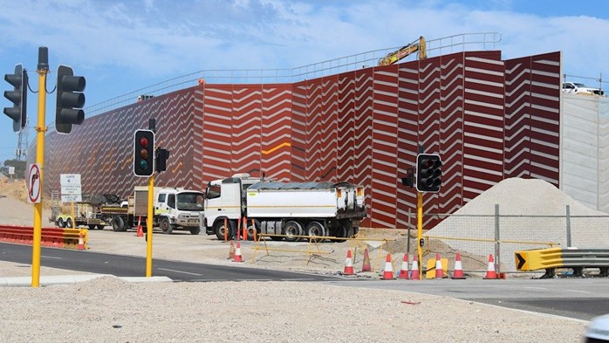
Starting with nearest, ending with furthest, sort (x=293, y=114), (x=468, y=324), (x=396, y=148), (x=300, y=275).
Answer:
(x=468, y=324), (x=300, y=275), (x=396, y=148), (x=293, y=114)

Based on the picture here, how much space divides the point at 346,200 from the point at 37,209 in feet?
93.8

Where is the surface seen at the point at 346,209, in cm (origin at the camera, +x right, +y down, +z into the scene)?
(206, 183, 4316)

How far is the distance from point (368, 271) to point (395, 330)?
15.7 m

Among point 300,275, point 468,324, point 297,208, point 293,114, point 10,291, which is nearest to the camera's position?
point 468,324

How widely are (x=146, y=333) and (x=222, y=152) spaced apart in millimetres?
55167

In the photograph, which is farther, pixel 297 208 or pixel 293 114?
pixel 293 114

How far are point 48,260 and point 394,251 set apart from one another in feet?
40.1

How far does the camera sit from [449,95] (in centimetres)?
4884

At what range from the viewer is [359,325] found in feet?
37.6

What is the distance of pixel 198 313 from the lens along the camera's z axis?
1218cm

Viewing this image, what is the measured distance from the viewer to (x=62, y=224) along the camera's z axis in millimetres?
60844

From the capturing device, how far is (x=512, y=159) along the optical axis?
46.1 m

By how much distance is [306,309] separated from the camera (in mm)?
13039

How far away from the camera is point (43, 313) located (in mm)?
11922

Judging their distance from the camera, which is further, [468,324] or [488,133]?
[488,133]

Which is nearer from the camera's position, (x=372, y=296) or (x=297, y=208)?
(x=372, y=296)

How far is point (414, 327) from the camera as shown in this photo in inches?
448

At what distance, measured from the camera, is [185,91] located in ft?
227

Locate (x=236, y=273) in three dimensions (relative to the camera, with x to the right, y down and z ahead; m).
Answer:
(-1.81, 2.74, 23.78)

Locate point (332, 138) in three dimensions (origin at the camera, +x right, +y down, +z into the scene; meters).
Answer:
(1.83, -2.14, 57.25)

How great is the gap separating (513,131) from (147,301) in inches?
1383

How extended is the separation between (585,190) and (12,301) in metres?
37.0
